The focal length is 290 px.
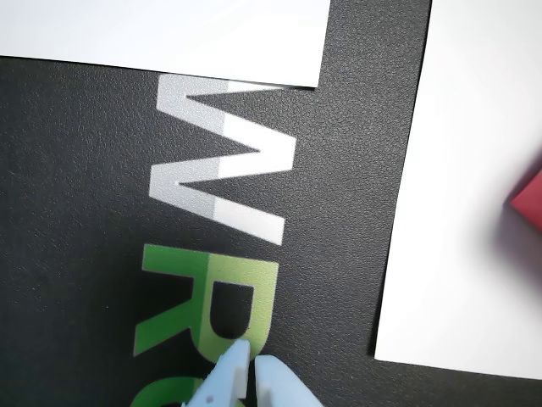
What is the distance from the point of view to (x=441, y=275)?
82 millimetres

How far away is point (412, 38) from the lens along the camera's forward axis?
7.2cm

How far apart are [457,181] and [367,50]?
0.139ft

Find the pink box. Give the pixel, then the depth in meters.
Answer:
(530, 203), 0.077 meters

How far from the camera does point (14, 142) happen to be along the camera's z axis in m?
0.080

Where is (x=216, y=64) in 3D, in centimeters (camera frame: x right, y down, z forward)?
(-0.8, -3.9, 7.3)

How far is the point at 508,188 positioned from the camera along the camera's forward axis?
80 millimetres

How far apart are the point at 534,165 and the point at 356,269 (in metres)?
0.057

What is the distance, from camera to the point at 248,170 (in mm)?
80

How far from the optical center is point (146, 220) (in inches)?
3.21

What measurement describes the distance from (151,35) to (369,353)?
0.101 meters

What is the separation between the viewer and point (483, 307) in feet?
0.269

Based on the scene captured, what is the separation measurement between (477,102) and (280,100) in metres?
0.051

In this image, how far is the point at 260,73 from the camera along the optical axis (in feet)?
0.241

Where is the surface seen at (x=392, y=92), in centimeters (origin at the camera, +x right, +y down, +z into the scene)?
(3.7, -3.3, 7.6)
